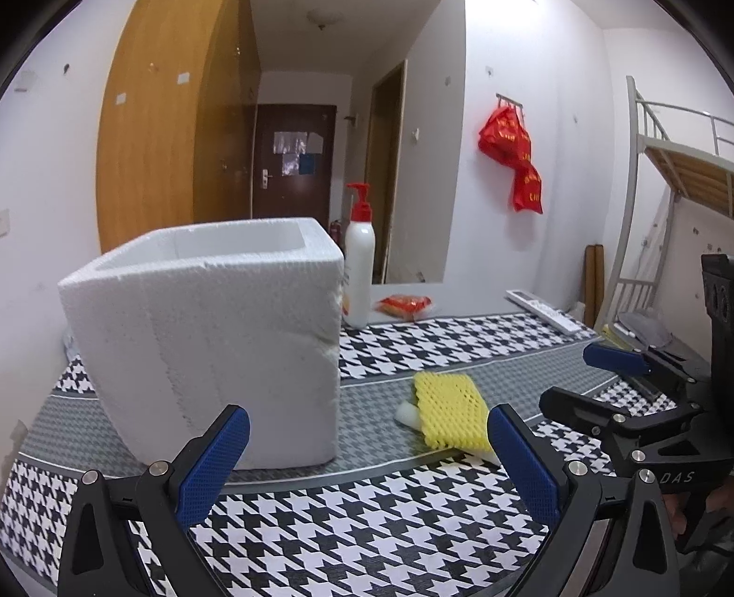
How do the surface at 181,112 and the surface at 459,230 compare, which is closer to the camera?
surface at 181,112
Compute the depth of the surface at 298,166 in camera coordinates. In feet, please. Number only.
11.1
Which of the surface at 218,193 and the surface at 531,467 is at the greater distance from the camera?
surface at 218,193
I'd like the distance from the camera to the surface at 378,142. In feet, please. Number only.
8.2
Compute the depth of the surface at 370,318 in camera coordinates. In feet, please. Number only.
1.5
Could you work out the distance between the surface at 370,318 and the surface at 218,193? In feet, please. Number only.
5.4
